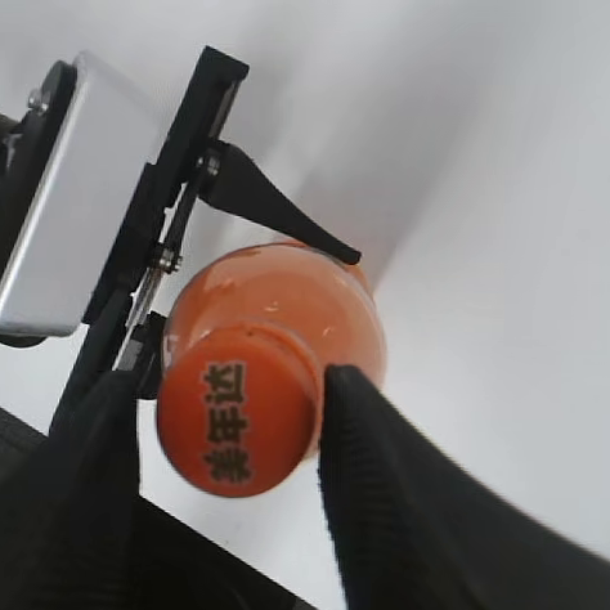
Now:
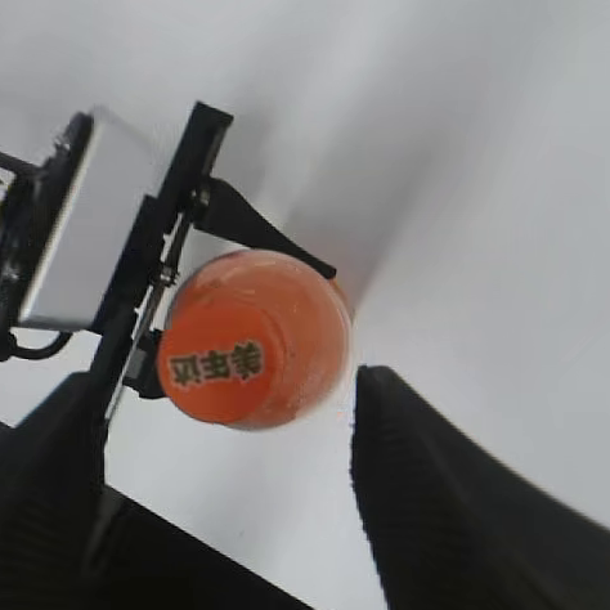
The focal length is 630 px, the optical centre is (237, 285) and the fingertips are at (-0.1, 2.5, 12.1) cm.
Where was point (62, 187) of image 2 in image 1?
[38, 161]
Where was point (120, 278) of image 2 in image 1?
[114, 262]
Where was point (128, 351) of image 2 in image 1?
[120, 342]
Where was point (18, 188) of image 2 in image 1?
out of view
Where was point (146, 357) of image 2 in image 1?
[142, 348]
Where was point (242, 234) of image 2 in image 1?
[255, 211]
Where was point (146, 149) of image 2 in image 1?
[142, 108]
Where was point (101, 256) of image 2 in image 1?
[92, 241]
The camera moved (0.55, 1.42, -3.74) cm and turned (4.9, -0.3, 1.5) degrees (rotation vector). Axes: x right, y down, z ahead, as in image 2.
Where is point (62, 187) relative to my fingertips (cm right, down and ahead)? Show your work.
Same point in image 1: (38, 161)
Lens distortion: small
Corrected for the turn = (38, 161) rotated by (-4.9, 0.3, -1.5) degrees = (42, 221)
Parallax in y = 221 - 187 = 34 px
Pixels from centre = 221 - 285 = -64 px
Depth = (focal length * move down - pixels from centre * move ahead) / parallax = (630 * 1.42 - (-64) * (-3.74)) / 34 = (894.6 - 239.36) / 34 = 655.24 / 34 = 19.3 cm
Right of the camera = (x - centre x) * depth / focal length = (62 - 237) * 19.3 / 630 = -5.4 cm
Down from the camera = (y - centre y) * depth / focal length = (187 - 285) * 19.3 / 630 = -3.0 cm
Offset = (right, down, depth) - fingertips = (-5.4, -3.0, 19.3) - (-0.1, 2.5, 12.1) = (-5.3, -5.5, 7.2) cm
Is that point where the fingertips would close? no
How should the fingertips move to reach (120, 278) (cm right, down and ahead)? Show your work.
Same point in image 1: (114, 262)
Lens distortion: small
Corrected for the turn = (114, 262) rotated by (-4.9, 0.3, -1.5) degrees = (117, 319)
Parallax in y = 319 - 278 = 41 px
Pixels from centre = 319 - 285 = 34 px
Depth = (focal length * move down - pixels from centre * move ahead) / parallax = (630 * 1.42 - 34 * (-3.74)) / 41 = (894.6 - (-127.16)) / 41 = 1021.76 / 41 = 24.9 cm
Right of the camera = (x - centre x) * depth / focal length = (120 - 237) * 24.9 / 630 = -4.6 cm
Down from the camera = (y - centre y) * depth / focal length = (278 - 285) * 24.9 / 630 = -0.3 cm
Offset = (right, down, depth) - fingertips = (-4.6, -0.3, 24.9) - (-0.1, 2.5, 12.1) = (-4.5, -2.8, 12.8) cm
Is that point where the fingertips would close? no
